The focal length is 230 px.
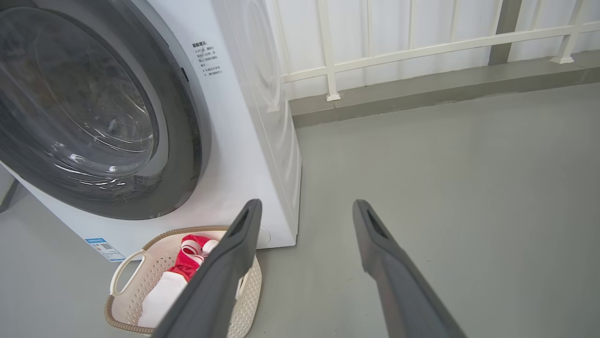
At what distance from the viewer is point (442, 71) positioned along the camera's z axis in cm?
122.9

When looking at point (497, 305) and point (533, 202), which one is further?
point (533, 202)

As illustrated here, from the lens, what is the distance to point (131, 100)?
1.359 feet

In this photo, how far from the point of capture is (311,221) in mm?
681

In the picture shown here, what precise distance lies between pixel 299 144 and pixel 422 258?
27.42 inches

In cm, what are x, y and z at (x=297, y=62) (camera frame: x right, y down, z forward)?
(-0.6, -55.2, 120.6)

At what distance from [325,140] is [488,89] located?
2.541 ft

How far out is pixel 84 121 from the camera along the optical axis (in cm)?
45.4

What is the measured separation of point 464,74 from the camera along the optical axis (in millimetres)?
1130

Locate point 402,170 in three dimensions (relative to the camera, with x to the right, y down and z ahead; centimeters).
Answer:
(34.9, 1.0, 77.2)

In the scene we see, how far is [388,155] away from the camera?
0.861m

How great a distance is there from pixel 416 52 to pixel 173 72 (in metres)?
1.172

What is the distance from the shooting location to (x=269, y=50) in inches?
23.57

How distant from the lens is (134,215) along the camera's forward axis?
49.4cm

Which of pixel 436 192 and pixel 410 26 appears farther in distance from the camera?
pixel 410 26

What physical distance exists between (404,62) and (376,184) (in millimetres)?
838

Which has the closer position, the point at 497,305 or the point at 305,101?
the point at 497,305
